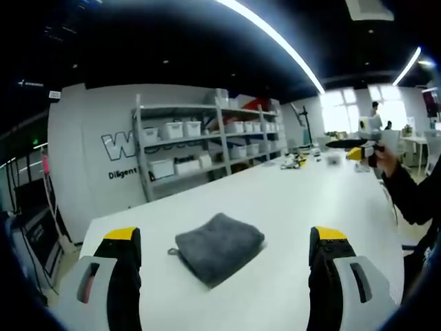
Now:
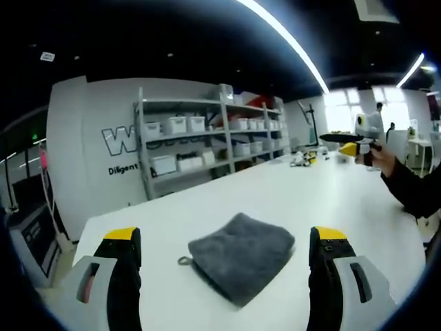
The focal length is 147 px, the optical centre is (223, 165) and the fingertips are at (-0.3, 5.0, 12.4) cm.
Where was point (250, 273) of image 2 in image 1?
[221, 261]
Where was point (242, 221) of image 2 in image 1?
[221, 219]
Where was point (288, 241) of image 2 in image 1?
[257, 237]
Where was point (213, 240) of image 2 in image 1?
[195, 234]
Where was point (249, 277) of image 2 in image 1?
[220, 264]
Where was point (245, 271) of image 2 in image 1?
[218, 259]
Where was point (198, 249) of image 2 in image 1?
[182, 241]
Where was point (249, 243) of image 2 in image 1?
[223, 237]
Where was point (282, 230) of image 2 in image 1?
[253, 228]
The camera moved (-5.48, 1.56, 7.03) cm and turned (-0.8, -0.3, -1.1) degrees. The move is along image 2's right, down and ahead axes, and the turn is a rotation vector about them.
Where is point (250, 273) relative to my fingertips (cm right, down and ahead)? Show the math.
Match in image 1: (221, 261)
Lens distortion: too large to triangulate
Depth by eye: about 19.3 cm
Right of the camera: about 4.5 cm
Down from the camera: about 17.9 cm
From the fingertips = (right, down, depth) - fingertips = (4.5, 17.9, 19.3) - (-0.3, 5.0, 12.4) = (4.8, 12.9, 6.9) cm
Between the fingers? no
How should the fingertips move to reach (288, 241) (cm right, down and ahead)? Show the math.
Match in image 1: (257, 237)
Lens distortion: too large to triangulate
Depth by eye: about 25.6 cm
Right of the camera: about 13.6 cm
Down from the camera: about 15.8 cm
From the fingertips = (right, down, depth) - fingertips = (13.6, 15.8, 25.6) - (-0.3, 5.0, 12.4) = (13.9, 10.8, 13.2) cm
Between the fingers? no
